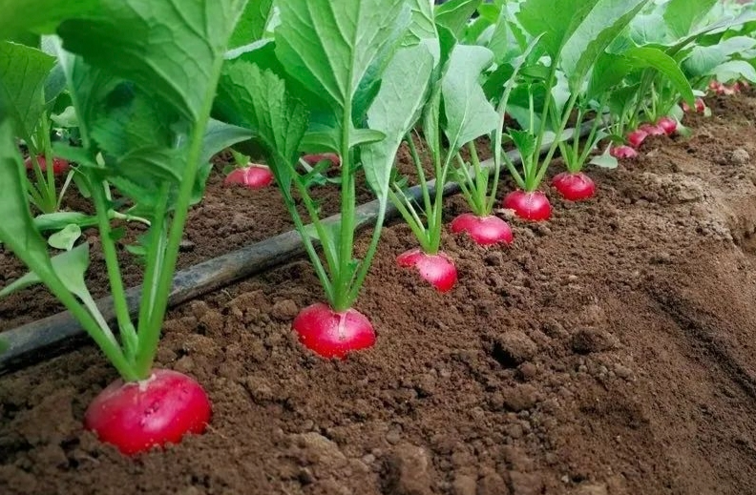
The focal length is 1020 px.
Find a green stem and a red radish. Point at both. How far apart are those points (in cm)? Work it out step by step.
Green stem: pixel (176, 229), depth ~ 29.4 cm
Red radish: pixel (148, 411), depth ~ 29.7 cm
Gap in the image plane ~ 5.4 cm
Depth gap = 29.7 - 29.4 = 0.3 cm
Straight-line distance = sqrt(gap in the image plane**2 + depth gap**2) = sqrt(5.4**2 + 0.3**2) = 5.4 cm
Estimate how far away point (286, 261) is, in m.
0.422
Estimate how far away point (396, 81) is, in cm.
36.3
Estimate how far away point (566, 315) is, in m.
0.404
